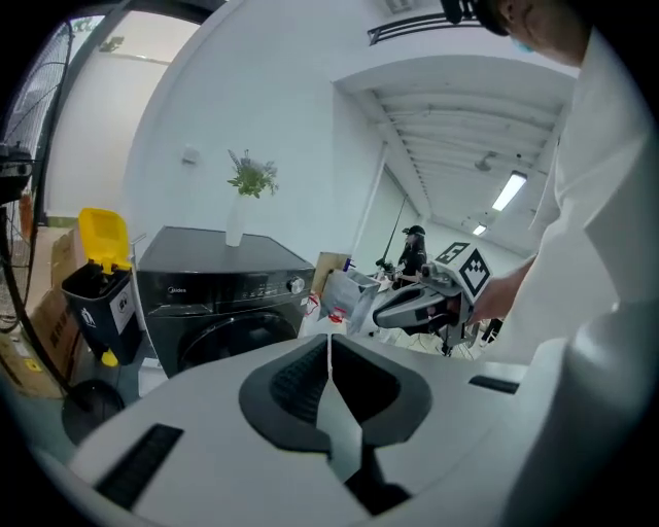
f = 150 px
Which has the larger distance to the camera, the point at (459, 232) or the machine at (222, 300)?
That would be the point at (459, 232).
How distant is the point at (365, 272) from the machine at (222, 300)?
My estimate is 294.5 cm.
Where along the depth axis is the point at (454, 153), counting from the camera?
The camera is 154.8 cm from the point at (454, 153).
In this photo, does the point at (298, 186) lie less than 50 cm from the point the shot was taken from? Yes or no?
No
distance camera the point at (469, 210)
I'd estimate 301.0 cm.
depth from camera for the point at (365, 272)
About 314.2 cm from the camera.
